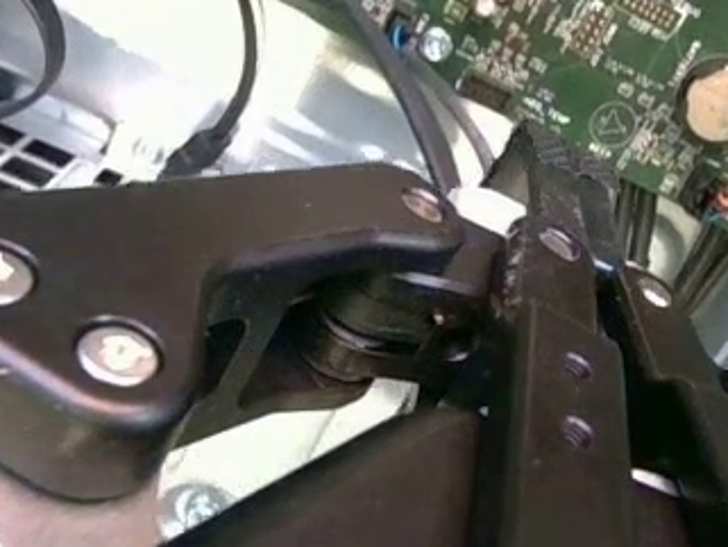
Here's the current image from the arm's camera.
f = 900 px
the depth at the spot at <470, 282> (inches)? 4.5 inches
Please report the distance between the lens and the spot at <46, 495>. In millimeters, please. 72 millimeters
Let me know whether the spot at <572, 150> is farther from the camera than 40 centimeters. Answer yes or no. No
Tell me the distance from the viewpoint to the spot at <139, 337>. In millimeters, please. 75 millimeters
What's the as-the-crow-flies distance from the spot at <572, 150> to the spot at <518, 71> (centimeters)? 7.0 centimeters
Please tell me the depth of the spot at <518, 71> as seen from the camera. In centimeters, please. 22.3 centimeters
